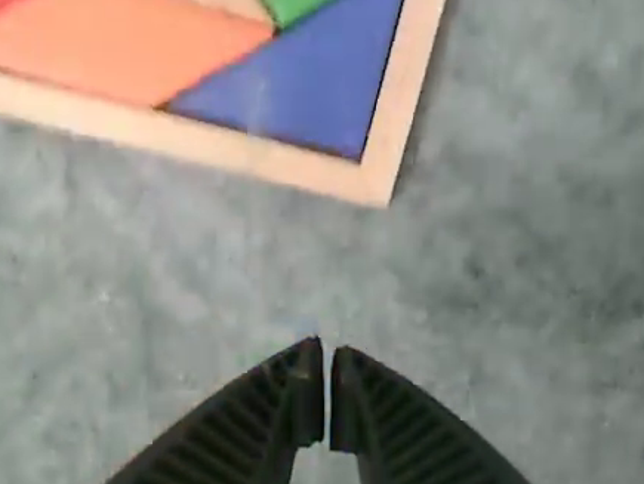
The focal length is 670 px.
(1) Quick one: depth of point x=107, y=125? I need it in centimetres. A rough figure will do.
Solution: About 17 cm.
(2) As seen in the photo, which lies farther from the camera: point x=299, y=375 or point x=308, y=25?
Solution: Point x=308, y=25.
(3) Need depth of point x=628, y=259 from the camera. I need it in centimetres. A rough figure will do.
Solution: About 18 cm.
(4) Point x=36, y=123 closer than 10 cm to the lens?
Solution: No.
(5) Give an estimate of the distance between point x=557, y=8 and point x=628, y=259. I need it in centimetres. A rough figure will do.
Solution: About 7 cm.
